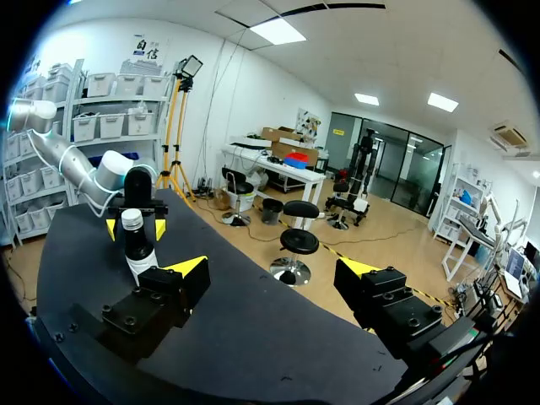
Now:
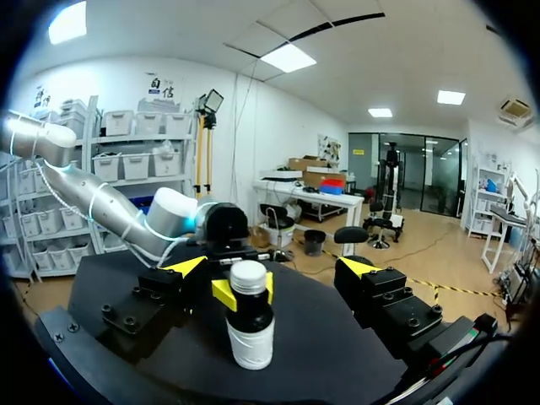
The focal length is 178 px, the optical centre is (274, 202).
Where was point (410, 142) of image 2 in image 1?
[393, 133]
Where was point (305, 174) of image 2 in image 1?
[277, 144]
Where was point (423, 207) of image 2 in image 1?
[394, 198]
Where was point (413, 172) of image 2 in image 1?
[390, 163]
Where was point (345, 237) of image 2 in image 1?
[294, 209]
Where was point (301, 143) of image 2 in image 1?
[279, 114]
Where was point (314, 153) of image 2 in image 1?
[291, 126]
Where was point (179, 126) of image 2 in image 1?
[156, 88]
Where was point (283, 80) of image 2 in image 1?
[270, 51]
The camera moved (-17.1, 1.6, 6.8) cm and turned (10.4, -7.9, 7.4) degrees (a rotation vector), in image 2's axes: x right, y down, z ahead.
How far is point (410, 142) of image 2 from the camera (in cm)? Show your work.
Same point in image 1: (393, 133)
Lens distortion: too large to triangulate
Depth by eye: about 357.4 cm
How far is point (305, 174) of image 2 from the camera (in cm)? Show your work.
Same point in image 1: (277, 144)
Lens distortion: small
Corrected for the turn = (277, 144) rotated by (-10.4, 7.9, -7.4) degrees = (296, 176)
Disparity in x = 296 - 305 = -9 px, too small to triangulate
Depth by eye: about 303.1 cm
